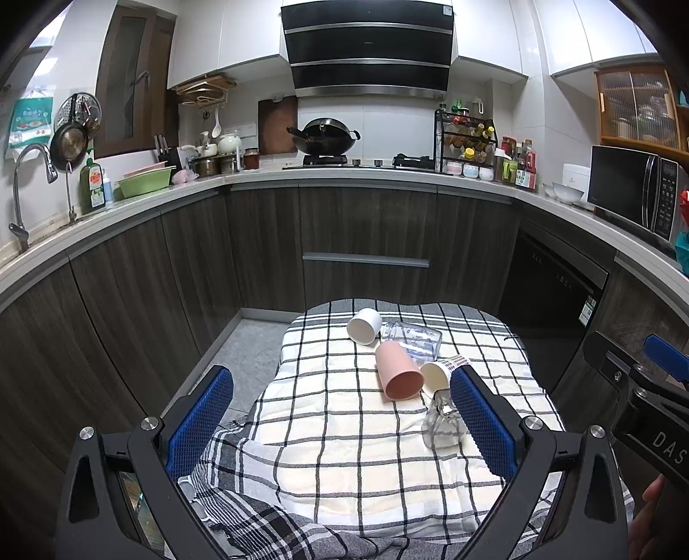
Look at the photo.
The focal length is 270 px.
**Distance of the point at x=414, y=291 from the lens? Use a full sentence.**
The distance between the lens and the point at x=414, y=291 is 123.7 cm.

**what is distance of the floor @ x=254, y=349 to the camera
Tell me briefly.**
From the lens, the floor @ x=254, y=349 is about 127.3 cm away.

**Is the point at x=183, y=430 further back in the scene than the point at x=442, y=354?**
Nope

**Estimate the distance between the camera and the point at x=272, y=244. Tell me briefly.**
The point at x=272, y=244 is at a depth of 122.3 cm.

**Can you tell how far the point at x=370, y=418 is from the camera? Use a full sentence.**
The z-distance from the camera to the point at x=370, y=418 is 41.1 cm.

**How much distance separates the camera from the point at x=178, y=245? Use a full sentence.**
From where the picture was taken, the point at x=178, y=245 is about 85.6 cm away.

